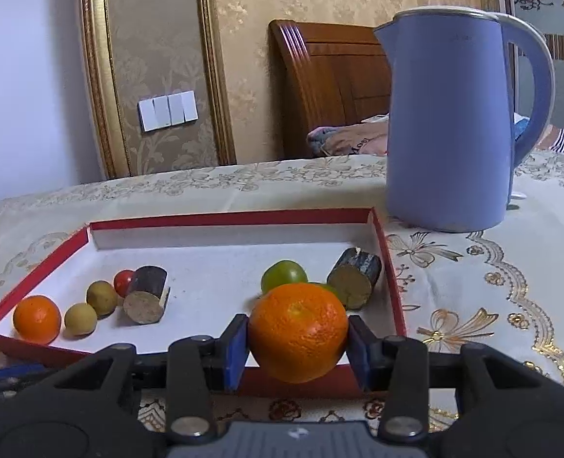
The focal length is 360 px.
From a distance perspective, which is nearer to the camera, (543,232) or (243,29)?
(543,232)

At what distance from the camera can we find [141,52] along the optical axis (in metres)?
0.889

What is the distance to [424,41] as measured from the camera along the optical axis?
304 millimetres

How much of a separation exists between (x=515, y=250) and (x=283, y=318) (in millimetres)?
285

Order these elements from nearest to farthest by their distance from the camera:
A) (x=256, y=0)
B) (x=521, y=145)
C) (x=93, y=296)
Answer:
(x=93, y=296) < (x=521, y=145) < (x=256, y=0)

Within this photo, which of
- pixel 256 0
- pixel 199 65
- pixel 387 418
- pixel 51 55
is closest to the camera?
pixel 387 418

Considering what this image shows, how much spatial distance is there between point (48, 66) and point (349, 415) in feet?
3.614

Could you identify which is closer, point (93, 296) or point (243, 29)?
point (93, 296)

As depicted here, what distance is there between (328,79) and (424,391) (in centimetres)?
132.2

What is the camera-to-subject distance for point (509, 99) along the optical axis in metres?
0.316

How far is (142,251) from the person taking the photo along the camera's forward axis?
37.8cm

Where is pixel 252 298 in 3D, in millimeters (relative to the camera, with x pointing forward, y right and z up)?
(285, -23, -55)

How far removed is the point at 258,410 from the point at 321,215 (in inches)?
7.97

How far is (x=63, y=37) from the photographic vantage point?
80.1cm

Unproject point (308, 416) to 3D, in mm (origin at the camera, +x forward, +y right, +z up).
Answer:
(182, 14, -104)

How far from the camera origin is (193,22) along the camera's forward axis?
3.122ft

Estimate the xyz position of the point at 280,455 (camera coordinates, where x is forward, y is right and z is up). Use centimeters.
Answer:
(5.0, -0.1, -3.6)

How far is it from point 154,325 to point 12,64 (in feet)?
3.171

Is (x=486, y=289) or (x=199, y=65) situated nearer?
(x=486, y=289)

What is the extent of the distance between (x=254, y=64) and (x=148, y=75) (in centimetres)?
39.6

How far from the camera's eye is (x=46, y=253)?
1.360 feet

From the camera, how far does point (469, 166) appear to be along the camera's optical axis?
1.077 ft

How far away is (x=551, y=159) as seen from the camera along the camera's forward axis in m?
0.554
